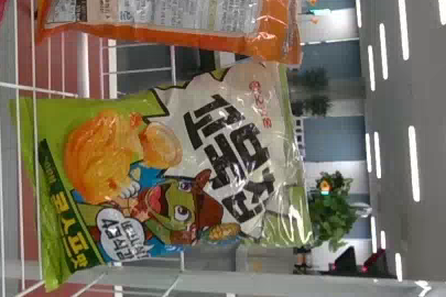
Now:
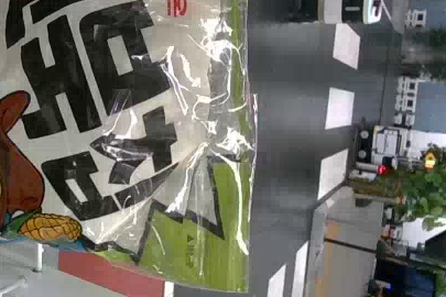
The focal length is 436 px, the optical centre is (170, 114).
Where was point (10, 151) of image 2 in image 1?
[204, 197]
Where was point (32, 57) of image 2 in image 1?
[211, 153]
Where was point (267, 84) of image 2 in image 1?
hidden
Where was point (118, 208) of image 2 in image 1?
[255, 215]
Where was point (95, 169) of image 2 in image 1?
[245, 198]
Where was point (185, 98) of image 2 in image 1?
[276, 161]
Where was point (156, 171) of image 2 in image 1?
[268, 194]
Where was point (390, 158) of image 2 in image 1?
hidden
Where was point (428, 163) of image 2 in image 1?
[324, 190]
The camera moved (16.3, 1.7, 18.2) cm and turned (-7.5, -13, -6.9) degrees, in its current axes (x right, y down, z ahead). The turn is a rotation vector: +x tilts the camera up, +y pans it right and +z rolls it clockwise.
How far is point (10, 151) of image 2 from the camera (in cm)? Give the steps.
Same point in image 1: (204, 197)
Lens distortion: small
Without the rotation = (204, 197) rotated by (7.5, 13, 6.9) degrees = (298, 151)
Parallax in x = 298 - 10 = 288 px
Pixels from centre = 298 - 170 = 128 px
Depth = (focal length · move right - pixels from centre · move ahead) / parallax = (436 · 16.3 - 128 · 18.2) / 288 = (7106.8 - 2329.6) / 288 = 4777.2 / 288 = 16.6 cm
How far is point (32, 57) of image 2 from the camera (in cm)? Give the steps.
Same point in image 1: (211, 153)
Lens distortion: small
Without the rotation = (211, 153) rotated by (7.5, 13, 6.9) degrees = (313, 107)
Parallax in x = 313 - 32 = 281 px
Pixels from centre = 313 - 170 = 143 px
Depth = (focal length · move right - pixels from centre · move ahead) / parallax = (436 · 16.3 - 143 · 18.2) / 281 = (7106.8 - 2602.6) / 281 = 4504.2 / 281 = 16.0 cm
